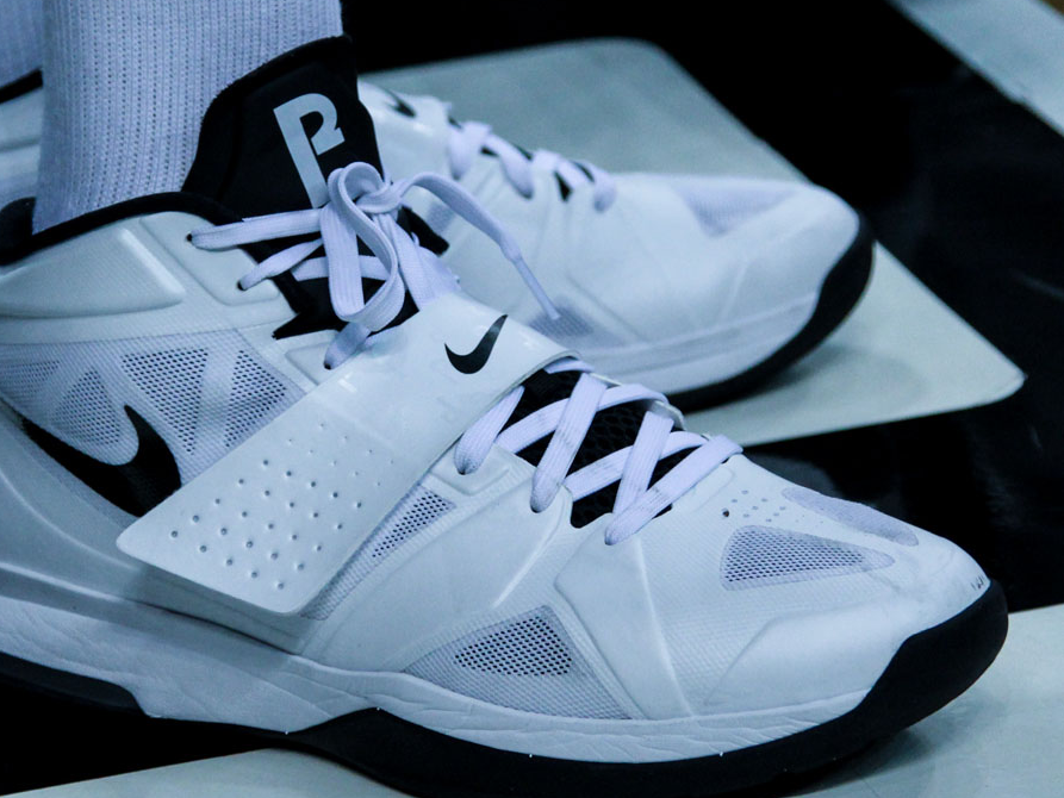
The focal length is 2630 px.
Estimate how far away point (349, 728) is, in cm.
79.8
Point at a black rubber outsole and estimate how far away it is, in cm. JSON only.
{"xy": [565, 779], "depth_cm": 77.1}
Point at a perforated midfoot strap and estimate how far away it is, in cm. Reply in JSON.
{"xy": [338, 460], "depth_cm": 77.1}
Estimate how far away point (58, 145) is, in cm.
79.3
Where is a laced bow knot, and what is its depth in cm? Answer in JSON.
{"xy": [381, 239], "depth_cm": 78.1}
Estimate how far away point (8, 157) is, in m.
0.921
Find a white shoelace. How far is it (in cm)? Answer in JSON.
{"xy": [423, 286], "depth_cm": 78.8}
